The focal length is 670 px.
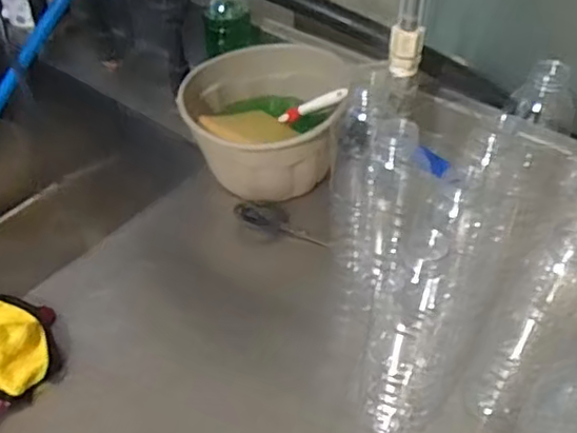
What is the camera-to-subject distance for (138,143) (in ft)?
4.110

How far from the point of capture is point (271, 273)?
2.263ft

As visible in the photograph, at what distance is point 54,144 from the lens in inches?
45.99

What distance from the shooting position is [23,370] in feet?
1.875

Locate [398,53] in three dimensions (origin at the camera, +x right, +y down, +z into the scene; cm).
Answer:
(9.5, -14.1, 60.1)

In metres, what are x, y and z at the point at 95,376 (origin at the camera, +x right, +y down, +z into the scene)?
(-0.179, 0.148, 0.608)

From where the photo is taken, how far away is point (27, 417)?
57.0 cm

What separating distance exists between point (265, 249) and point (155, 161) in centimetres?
65.0

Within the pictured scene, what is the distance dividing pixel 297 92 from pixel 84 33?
17.19 inches

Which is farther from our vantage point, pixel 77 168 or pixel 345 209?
pixel 77 168

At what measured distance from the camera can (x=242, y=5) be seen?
778 millimetres

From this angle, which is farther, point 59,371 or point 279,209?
point 279,209

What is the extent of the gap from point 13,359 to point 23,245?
28.48 inches

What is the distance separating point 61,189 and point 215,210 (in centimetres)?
62.9

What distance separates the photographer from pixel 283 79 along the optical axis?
2.541 feet

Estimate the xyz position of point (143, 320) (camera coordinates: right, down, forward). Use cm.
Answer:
(-14.3, 10.3, 65.6)

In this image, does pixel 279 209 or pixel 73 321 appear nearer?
pixel 73 321

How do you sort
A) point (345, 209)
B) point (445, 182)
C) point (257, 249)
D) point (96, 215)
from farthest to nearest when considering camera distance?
point (96, 215) → point (257, 249) → point (345, 209) → point (445, 182)

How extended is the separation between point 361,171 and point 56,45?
61.6 centimetres

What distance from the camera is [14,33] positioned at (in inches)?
40.67

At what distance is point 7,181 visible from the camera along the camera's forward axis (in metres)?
1.151

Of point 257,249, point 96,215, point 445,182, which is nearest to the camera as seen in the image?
point 445,182

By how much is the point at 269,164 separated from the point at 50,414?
31.5 centimetres
